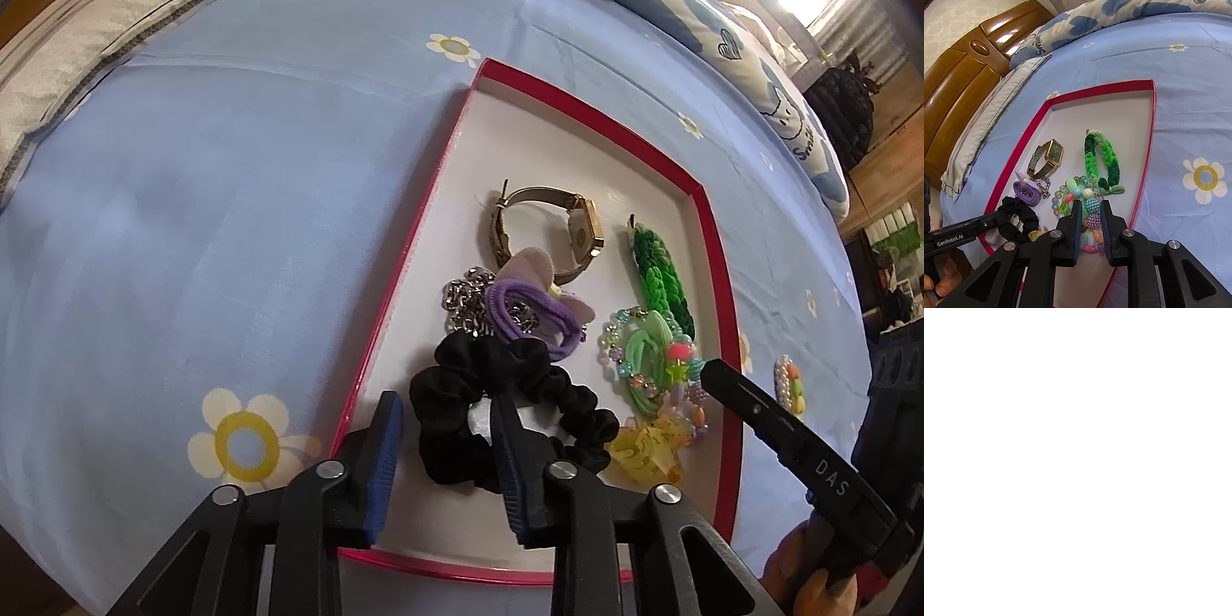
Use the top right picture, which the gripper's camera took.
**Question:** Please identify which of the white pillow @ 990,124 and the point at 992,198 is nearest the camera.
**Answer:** the point at 992,198

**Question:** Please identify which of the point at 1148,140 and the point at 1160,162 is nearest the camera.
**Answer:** the point at 1160,162

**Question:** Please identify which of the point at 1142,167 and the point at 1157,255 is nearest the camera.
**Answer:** the point at 1157,255

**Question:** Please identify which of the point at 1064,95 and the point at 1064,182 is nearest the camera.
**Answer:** the point at 1064,182

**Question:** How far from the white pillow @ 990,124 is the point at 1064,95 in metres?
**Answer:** 0.366 meters

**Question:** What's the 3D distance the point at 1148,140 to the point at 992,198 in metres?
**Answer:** 0.239 meters

